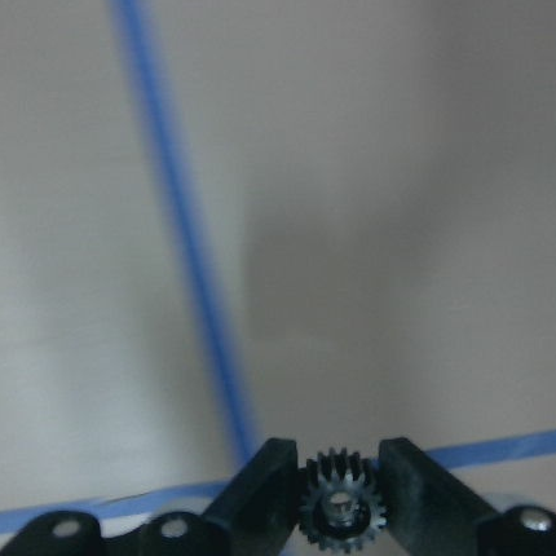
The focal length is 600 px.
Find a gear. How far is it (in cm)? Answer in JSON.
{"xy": [342, 507], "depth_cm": 14.0}
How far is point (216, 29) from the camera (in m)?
0.198
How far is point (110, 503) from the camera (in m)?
0.232
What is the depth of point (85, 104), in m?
0.203
